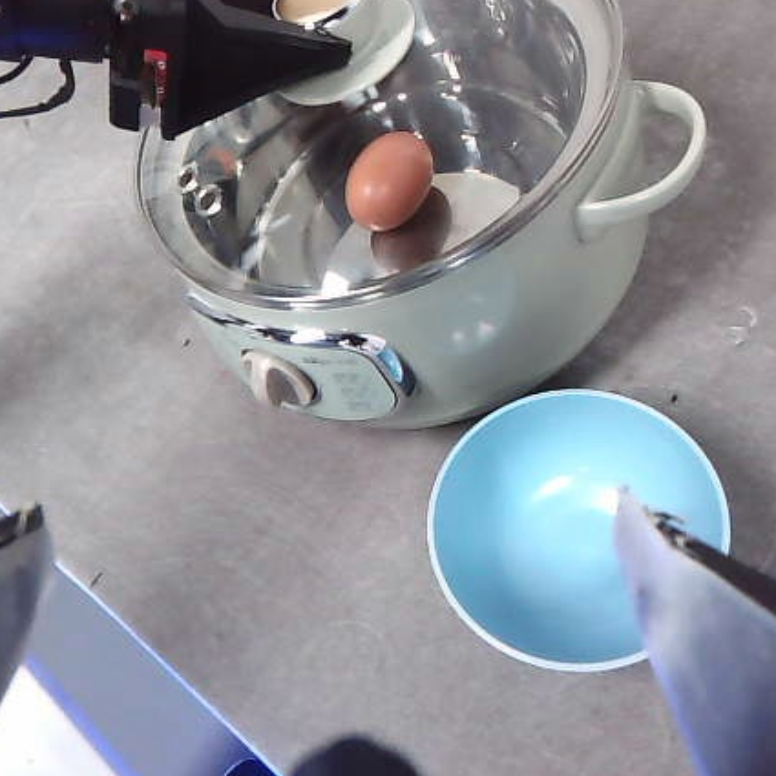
the lid in-plane gripper correction (centimetres):
right: 8.6 and up: 5.8
left/right shift for the blue plate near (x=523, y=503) (centimetres):
right: 8.7
claw tip to the brown egg near (x=389, y=179) distance (centimetres):
31.9
tool tip to the blue plate along axis (centimetres):
22.7
approach-axis distance from the fingertips to the lid (centimetres):
33.8
